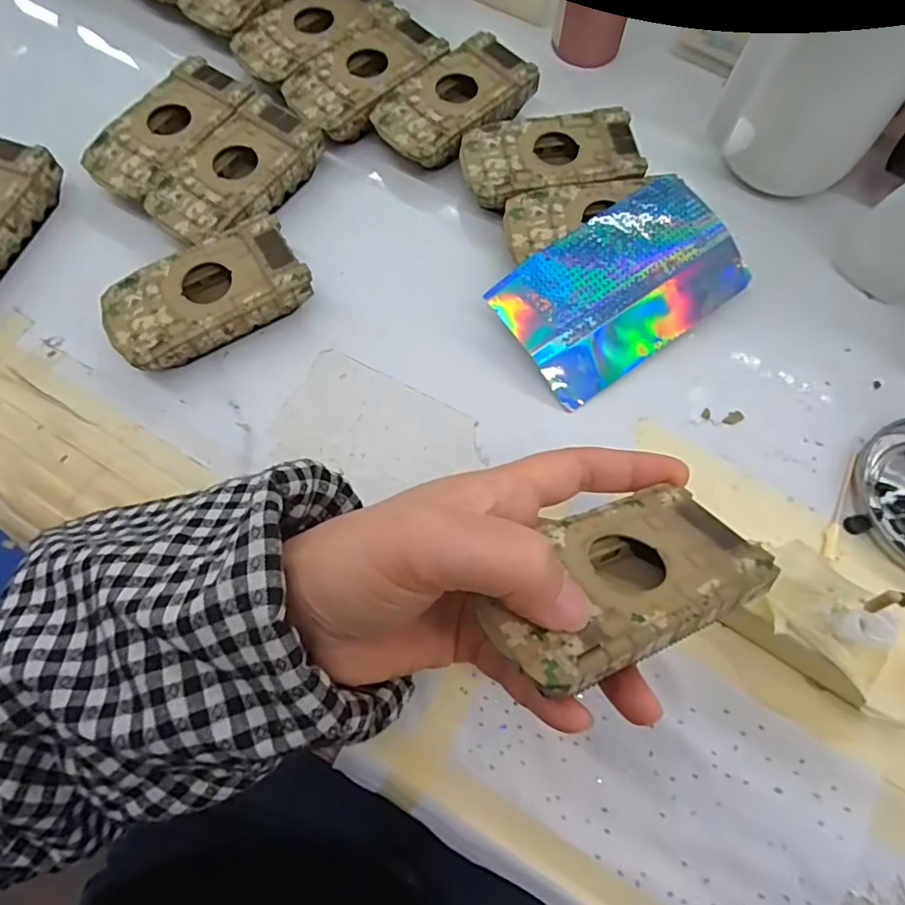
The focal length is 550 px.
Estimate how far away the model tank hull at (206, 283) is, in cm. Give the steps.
Endpoints: (109, 342), (294, 255)
Real size ≈ 10.5 cm
Size in the image = sqrt((294 - 109)^2 + (342 - 255)^2) = 204 px
Distance = focal length * real size / size in the image = 550 * 10.5 / 204 = 28.3 cm
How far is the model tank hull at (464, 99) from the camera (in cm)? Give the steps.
Endpoints: (389, 147), (518, 56)
Real size ≈ 9.4 cm
Size in the image = sqrt((518 - 389)^2 + (147 - 56)^2) = 158 px
Distance = focal length * real size / size in the image = 550 * 9.4 / 158 = 32.7 cm
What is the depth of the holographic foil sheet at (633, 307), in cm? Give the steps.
Endpoints: (526, 352), (718, 218)
Real size ≈ 12.1 cm
Size in the image = sqrt((718 - 526)^2 + (352 - 218)^2) = 234 px
Distance = focal length * real size / size in the image = 550 * 12.1 / 234 = 28.4 cm
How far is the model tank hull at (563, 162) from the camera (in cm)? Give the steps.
Endpoints: (463, 176), (632, 133)
Real size ≈ 10.0 cm
Size in the image = sqrt((632 - 463)^2 + (176 - 133)^2) = 174 px
Distance = focal length * real size / size in the image = 550 * 10.0 / 174 = 31.6 cm
